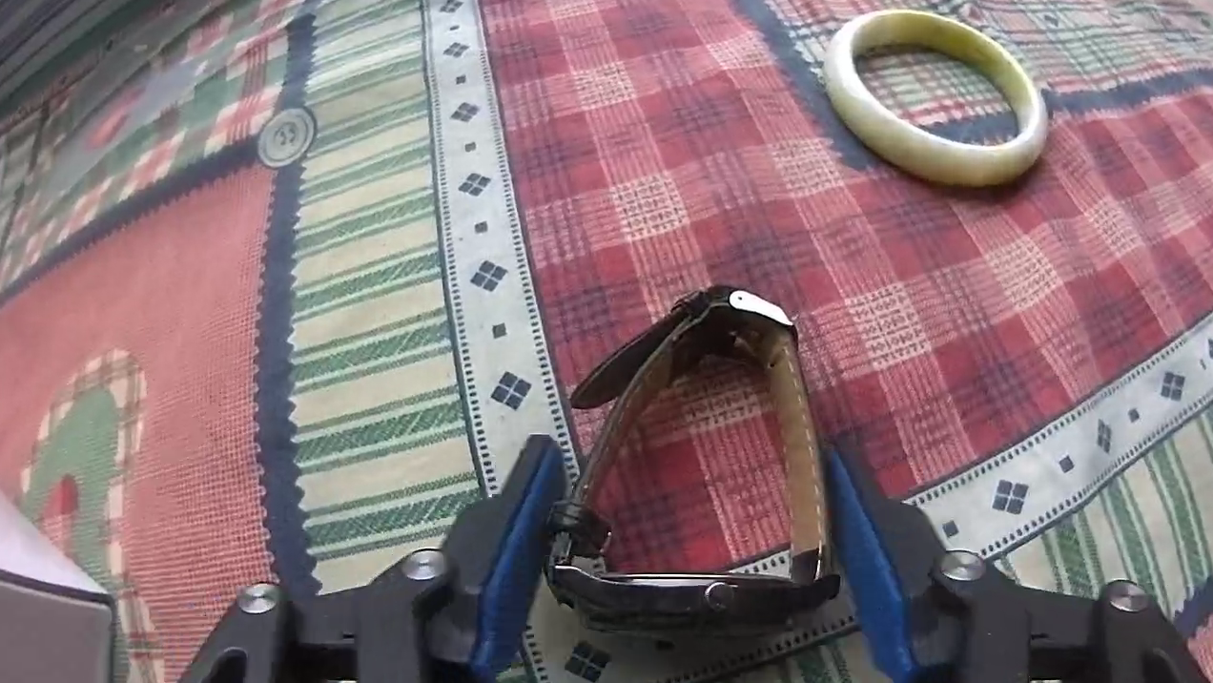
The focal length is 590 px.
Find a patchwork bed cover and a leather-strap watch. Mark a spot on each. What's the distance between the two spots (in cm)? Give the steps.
Patchwork bed cover: pixel (267, 292), depth ~ 14.1 cm
Leather-strap watch: pixel (729, 321), depth ~ 12.5 cm
Difference in the image plane ~ 13.2 cm
Depth difference = 14.1 - 12.5 = 1.6 cm
Total distance = sqrt(difference in the image plane**2 + depth difference**2) = sqrt(13.2**2 + 1.6**2) = 13.3 cm
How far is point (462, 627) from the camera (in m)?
0.068
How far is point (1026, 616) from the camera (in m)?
0.062
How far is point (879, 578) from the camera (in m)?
0.079
